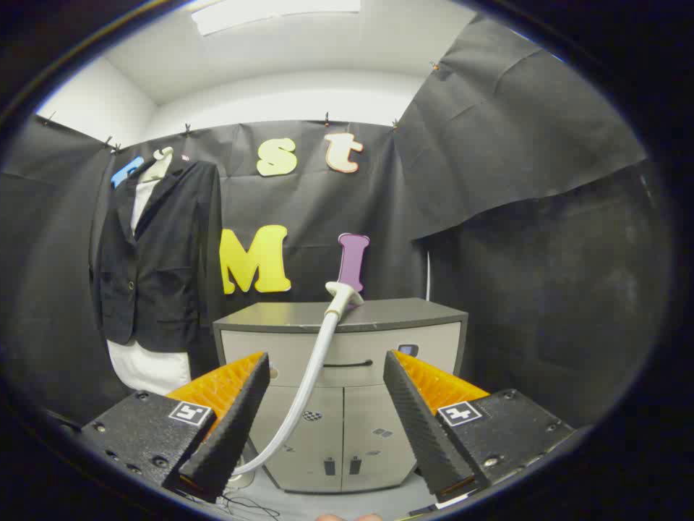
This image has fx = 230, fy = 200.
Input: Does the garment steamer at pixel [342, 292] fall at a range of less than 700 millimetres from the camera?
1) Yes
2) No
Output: 1) Yes
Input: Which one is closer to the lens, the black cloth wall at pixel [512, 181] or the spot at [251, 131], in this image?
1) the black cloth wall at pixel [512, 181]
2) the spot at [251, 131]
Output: 1) the black cloth wall at pixel [512, 181]
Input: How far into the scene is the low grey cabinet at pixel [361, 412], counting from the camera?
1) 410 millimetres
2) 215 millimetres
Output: 1) 410 millimetres
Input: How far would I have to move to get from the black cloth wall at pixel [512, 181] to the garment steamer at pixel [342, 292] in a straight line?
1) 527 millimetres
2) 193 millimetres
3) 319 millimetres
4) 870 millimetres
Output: 1) 527 millimetres
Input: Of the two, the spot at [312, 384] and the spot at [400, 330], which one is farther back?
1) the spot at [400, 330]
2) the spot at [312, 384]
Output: 1) the spot at [400, 330]
